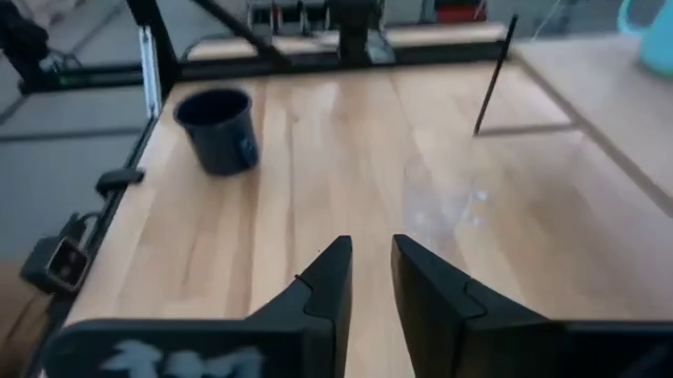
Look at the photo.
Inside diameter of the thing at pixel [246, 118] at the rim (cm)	8.6 cm
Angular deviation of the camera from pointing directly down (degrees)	43 deg
